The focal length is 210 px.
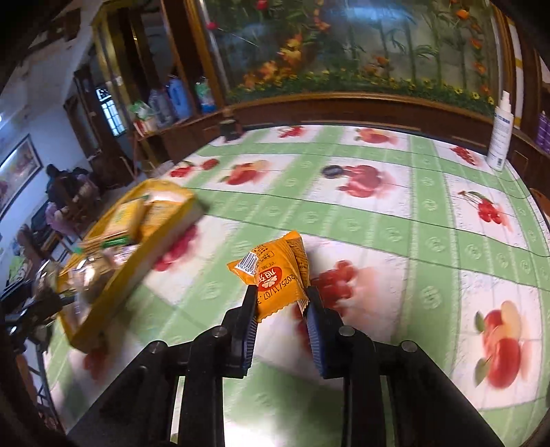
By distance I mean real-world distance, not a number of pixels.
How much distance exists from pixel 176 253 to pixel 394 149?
0.406 meters

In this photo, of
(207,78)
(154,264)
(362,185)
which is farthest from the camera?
(207,78)

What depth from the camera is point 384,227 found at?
0.214m

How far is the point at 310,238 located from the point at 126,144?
452.1 cm

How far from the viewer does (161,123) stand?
1.335 meters

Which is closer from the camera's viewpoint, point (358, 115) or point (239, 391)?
point (239, 391)

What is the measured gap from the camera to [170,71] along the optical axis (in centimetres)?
128.5

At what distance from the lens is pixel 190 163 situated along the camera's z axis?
477 mm

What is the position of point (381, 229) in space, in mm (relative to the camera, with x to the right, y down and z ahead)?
(110, -8, 213)

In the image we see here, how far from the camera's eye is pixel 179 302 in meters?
0.199

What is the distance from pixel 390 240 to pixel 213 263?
19.3 cm

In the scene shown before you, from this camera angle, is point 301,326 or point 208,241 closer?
point 301,326

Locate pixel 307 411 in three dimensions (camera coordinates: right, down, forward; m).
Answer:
(0.019, 0.122, 0.110)

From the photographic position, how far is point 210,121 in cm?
125.0

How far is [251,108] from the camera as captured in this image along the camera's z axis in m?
1.133

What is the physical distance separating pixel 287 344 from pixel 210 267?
0.403ft

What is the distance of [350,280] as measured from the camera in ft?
0.590
